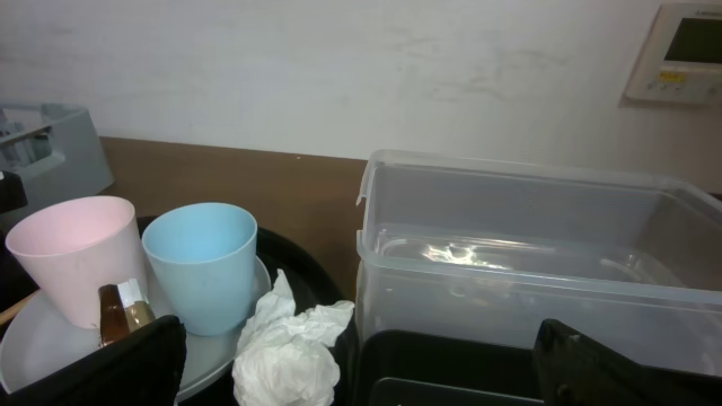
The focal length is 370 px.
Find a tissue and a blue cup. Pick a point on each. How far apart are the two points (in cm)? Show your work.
Tissue: at (287, 373), depth ≈ 22.1 cm
Blue cup: at (199, 240), depth ≈ 29.1 cm
Difference across the image ≈ 11.1 cm
Depth difference = 29.1 - 22.1 = 7.0 cm
Distance = √(difference across the image² + depth difference²) = √(11.1² + 7.0²) = 13.1 cm
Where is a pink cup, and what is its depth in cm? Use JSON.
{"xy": [76, 254], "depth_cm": 23.6}
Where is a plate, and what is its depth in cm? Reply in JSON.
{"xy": [43, 344], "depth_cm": 26.5}
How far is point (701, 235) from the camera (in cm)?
34.1
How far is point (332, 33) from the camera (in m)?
0.535
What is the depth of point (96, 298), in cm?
26.2
